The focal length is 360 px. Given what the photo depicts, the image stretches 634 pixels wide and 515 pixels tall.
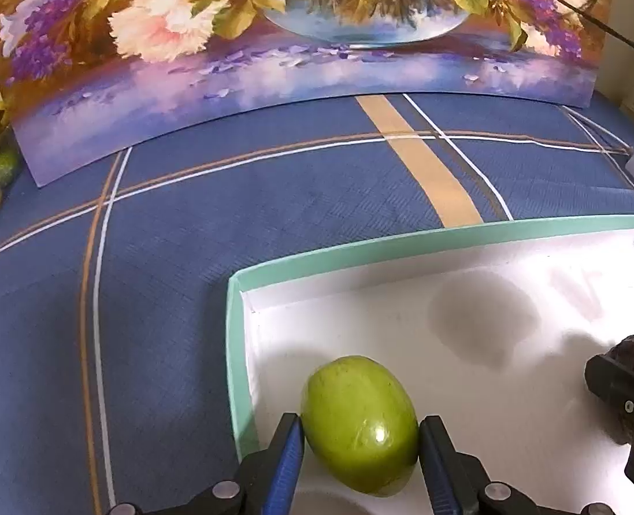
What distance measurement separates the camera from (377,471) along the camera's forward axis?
0.09m

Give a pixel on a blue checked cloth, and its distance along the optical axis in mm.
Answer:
(62, 356), 152 mm

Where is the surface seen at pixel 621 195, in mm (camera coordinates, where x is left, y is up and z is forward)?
(-262, 72, 226)

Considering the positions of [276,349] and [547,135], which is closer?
[276,349]

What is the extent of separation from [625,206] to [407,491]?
0.29 metres

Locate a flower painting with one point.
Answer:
(293, 10)

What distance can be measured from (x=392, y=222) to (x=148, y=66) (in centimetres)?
22.0

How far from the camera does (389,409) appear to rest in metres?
0.10

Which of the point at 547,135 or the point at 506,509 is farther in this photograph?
the point at 547,135

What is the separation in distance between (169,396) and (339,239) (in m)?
0.11

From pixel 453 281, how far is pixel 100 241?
0.683ft

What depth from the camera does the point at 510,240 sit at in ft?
0.54

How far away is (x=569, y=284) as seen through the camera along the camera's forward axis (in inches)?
6.53

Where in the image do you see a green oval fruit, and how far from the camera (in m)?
(351, 408), 0.094 m

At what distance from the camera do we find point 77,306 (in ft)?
0.56

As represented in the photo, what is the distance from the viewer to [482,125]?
0.26 m

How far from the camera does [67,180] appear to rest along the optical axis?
0.805 ft

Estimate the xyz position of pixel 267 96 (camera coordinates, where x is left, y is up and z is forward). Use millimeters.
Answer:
(43, 133, 268)

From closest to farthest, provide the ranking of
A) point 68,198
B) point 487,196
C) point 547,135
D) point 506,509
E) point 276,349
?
point 506,509 → point 276,349 → point 487,196 → point 68,198 → point 547,135

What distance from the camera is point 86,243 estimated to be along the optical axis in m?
0.20
